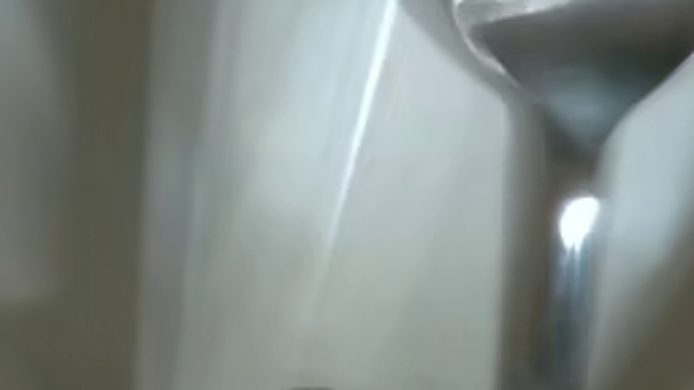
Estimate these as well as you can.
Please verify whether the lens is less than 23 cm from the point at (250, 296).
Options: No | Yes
Yes
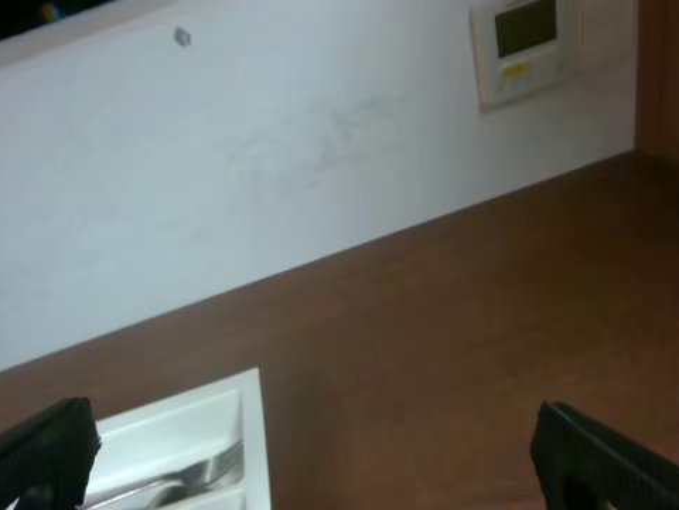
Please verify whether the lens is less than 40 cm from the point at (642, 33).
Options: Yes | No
No
